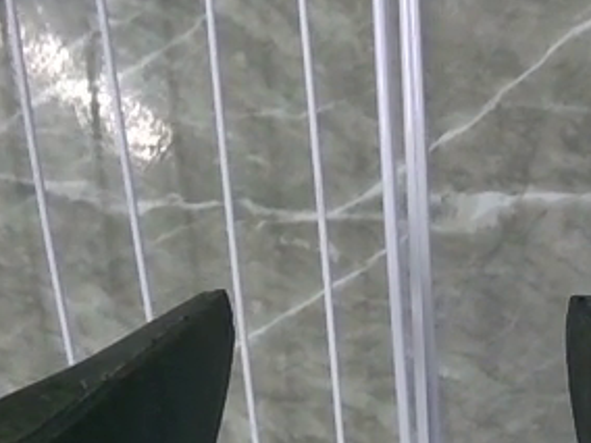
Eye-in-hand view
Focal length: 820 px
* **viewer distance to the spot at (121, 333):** 12.2 inches
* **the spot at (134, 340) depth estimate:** 4.8 inches
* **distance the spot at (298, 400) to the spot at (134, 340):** 7.4 inches
